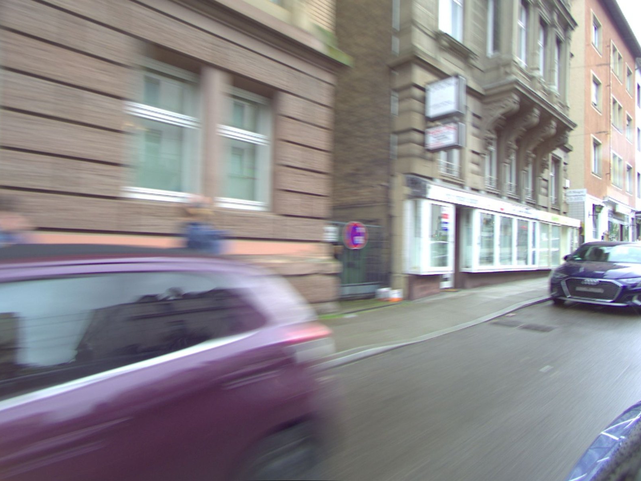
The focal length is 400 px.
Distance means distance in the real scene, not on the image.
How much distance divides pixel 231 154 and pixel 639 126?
32.5 meters

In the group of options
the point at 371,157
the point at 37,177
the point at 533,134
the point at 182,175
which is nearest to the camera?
the point at 37,177

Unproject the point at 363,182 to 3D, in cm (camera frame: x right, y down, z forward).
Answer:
(111, -145, 1045)

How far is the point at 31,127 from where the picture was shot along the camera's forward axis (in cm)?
405

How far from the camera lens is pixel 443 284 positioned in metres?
10.0

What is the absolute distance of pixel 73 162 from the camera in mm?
4354

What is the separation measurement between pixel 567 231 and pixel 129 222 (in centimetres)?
1761

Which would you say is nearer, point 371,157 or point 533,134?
point 371,157

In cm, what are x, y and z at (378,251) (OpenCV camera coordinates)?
(142, 25, 997)

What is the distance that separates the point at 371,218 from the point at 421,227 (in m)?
1.43

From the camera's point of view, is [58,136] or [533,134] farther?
[533,134]

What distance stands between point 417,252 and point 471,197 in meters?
2.29

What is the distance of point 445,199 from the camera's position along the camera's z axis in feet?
31.6

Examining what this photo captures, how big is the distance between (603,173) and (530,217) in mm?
11833

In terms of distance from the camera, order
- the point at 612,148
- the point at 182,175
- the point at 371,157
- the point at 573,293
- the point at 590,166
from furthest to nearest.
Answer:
the point at 612,148, the point at 590,166, the point at 371,157, the point at 573,293, the point at 182,175

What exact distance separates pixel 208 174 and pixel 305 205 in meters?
1.82

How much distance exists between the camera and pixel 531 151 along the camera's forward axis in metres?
13.9

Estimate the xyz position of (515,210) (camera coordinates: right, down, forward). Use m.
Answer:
(5.85, -0.88, 12.40)

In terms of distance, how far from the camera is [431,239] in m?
9.93

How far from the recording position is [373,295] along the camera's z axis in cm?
988

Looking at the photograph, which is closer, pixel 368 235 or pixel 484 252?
pixel 368 235

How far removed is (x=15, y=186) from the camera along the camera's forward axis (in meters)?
4.00

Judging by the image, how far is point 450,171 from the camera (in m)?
10.9
